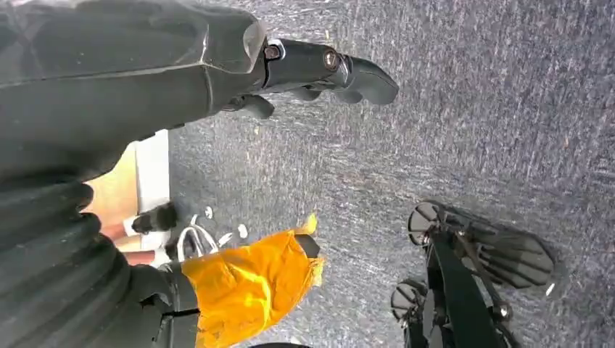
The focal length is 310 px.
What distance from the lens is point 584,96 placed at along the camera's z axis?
40.1cm

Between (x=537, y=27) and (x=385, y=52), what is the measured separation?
0.734ft

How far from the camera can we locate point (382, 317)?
0.64 meters

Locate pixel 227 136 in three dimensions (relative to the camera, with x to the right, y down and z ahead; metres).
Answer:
(-0.238, -0.108, 0.869)

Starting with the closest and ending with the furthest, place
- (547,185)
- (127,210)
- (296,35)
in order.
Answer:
(547,185) → (296,35) → (127,210)

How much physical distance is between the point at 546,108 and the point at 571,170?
0.302 ft

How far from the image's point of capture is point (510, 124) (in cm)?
45.5

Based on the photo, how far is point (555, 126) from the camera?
42.3cm

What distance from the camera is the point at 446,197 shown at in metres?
0.53

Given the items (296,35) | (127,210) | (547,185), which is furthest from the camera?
(127,210)

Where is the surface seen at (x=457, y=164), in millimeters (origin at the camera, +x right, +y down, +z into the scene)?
(239, -18, 509)

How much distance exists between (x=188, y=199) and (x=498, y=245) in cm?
89.9

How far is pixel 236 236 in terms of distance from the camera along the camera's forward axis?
2.978ft

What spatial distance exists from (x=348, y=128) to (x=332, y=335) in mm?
488

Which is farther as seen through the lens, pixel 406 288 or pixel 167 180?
pixel 167 180

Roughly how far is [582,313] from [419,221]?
0.25m

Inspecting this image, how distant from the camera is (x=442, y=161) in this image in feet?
1.72

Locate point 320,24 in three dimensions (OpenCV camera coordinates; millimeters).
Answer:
(16, -308, 631)

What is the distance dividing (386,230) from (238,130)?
1.540 feet

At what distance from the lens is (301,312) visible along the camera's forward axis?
78.7 centimetres

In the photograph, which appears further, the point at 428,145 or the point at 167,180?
the point at 167,180

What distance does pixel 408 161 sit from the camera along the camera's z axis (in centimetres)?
56.0

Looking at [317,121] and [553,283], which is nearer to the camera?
[553,283]
